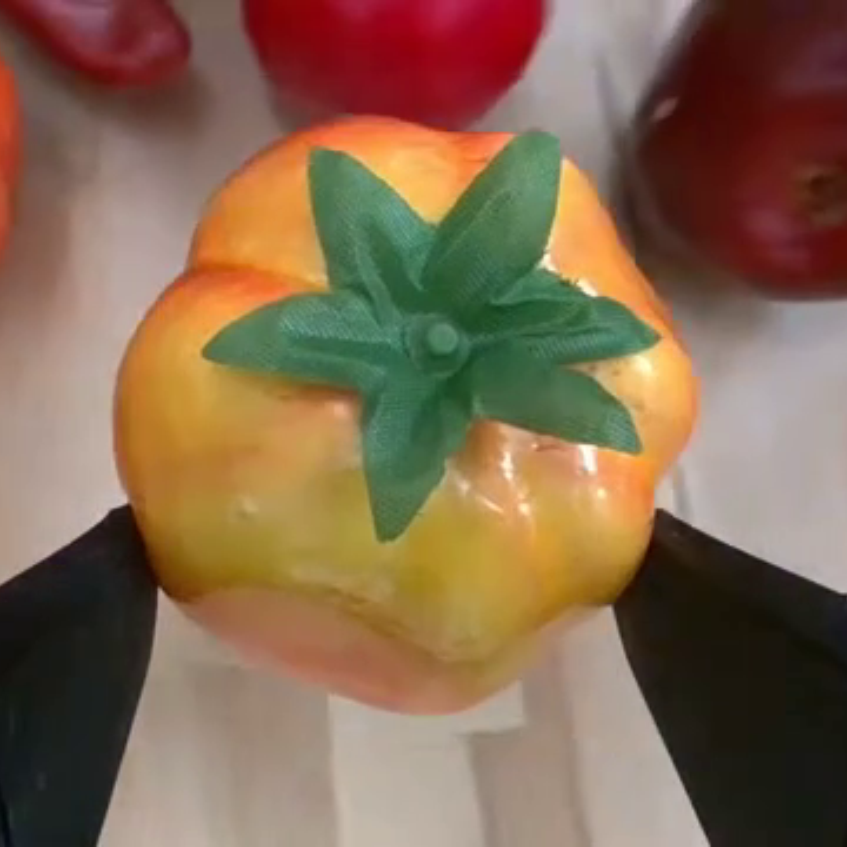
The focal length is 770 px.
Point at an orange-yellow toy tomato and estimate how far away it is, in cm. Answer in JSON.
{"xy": [405, 398], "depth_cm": 8.0}
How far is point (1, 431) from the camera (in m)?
0.176
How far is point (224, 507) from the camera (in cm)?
8.4
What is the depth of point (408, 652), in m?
0.086
